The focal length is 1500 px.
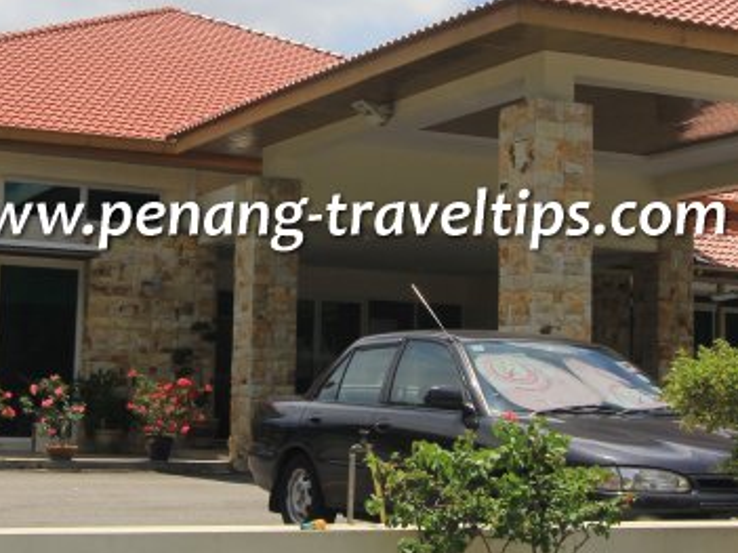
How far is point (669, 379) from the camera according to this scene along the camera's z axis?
7.40 metres

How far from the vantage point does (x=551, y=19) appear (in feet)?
42.4

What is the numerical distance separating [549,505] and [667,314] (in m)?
17.5

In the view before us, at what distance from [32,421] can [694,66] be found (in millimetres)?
10188

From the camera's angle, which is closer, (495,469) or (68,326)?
(495,469)

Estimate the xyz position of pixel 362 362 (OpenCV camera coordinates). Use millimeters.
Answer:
(-47, 619, 10853)

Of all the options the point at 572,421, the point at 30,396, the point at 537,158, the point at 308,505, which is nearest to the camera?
the point at 572,421

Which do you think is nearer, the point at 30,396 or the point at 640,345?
the point at 30,396

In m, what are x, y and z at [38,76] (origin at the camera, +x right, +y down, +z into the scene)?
(-4.90, -2.97, 22.08)

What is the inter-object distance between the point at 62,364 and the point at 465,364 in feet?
39.4

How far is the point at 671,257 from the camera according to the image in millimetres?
23589

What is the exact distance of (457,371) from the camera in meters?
9.66

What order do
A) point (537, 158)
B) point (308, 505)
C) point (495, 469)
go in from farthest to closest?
point (537, 158) > point (308, 505) > point (495, 469)

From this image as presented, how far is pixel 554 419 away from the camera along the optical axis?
892cm

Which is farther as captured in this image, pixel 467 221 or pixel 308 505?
pixel 467 221

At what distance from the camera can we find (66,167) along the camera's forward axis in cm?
2053

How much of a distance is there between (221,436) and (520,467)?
50.2 ft

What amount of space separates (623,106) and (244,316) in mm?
5522

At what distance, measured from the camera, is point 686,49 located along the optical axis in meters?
14.0

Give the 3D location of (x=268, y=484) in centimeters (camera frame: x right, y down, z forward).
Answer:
(-76, 155, 1127)

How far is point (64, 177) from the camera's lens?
20.5 metres

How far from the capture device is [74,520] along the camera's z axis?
41.3 ft

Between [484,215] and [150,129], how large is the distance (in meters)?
4.75
